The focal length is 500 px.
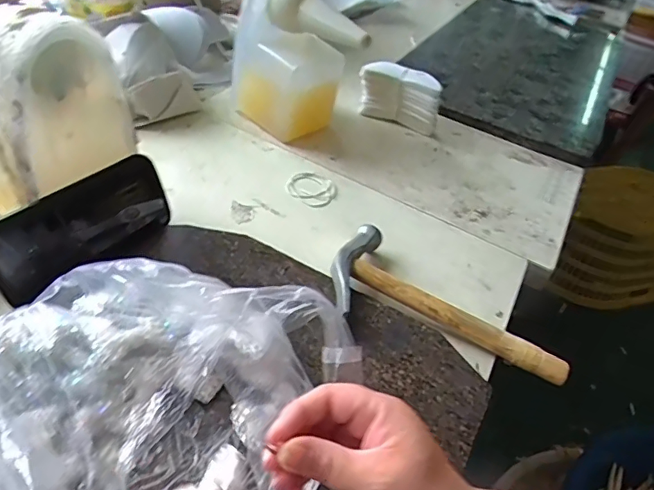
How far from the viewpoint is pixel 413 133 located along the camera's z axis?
2.555 feet

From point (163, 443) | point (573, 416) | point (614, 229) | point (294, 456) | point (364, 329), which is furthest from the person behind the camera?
point (614, 229)

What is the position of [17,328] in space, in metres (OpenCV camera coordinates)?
(-0.207, 0.056, 0.333)

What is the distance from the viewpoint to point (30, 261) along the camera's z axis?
18.70 inches

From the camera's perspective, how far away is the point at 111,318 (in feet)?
1.169

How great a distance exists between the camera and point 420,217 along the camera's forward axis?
624 mm

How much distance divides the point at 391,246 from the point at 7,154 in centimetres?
37.0

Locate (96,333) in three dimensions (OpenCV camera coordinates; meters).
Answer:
(-0.158, 0.061, 0.341)

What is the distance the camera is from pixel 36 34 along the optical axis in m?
0.352

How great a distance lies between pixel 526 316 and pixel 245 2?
135.9 cm

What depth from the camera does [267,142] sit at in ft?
2.232

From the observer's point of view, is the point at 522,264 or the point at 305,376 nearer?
the point at 305,376

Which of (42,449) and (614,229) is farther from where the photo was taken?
(614,229)

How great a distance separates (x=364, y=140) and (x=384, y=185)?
0.366 feet

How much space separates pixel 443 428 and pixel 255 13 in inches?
20.78

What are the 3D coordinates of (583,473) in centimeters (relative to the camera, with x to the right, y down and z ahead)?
(47.3, 42.2, 91.6)

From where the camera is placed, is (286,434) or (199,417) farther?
(199,417)

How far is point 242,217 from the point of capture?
1.820 feet

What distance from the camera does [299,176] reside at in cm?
62.4

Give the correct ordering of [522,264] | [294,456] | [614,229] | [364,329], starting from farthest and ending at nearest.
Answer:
[614,229], [522,264], [364,329], [294,456]

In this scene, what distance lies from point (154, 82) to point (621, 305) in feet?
5.903

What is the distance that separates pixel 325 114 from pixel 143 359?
1.542ft

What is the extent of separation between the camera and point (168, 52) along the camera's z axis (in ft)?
2.451
